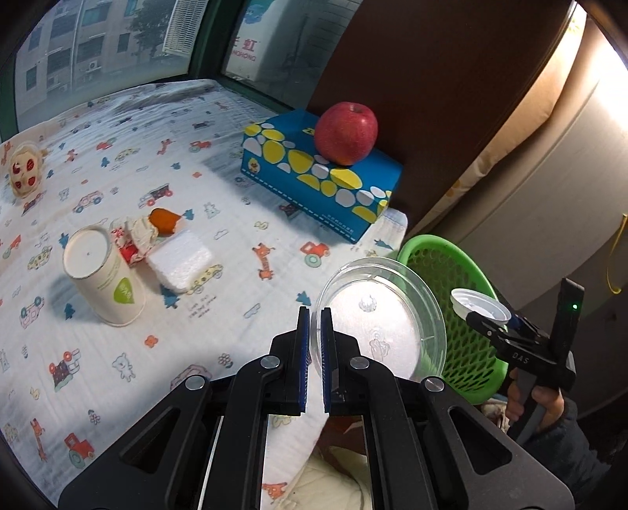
(1) I'm checking: the spot at column 474, row 204 further than 30 centimetres from the camera? Write 1 for yes and 0 for no.
Solution: 1
(2) What distance separates the spot at column 203, row 296 from the camera? Reply in plain English.
Solution: 23.3 centimetres.
(3) Depth reading at the spot at column 212, row 378? Reply in plain English.
Solution: Maybe 18.8 centimetres.
(4) From this vantage point, how far off is the spot at column 420, row 397? Reply in plain English.
Solution: 6.3 centimetres.
(5) What is the depth value of the spot at column 320, row 181? Reply in plain English.
Solution: 30.2 centimetres or so.
(6) What distance separates the spot at column 444, row 370 from the camera? Reply in plain English.
Solution: I'd estimate 39.2 centimetres.
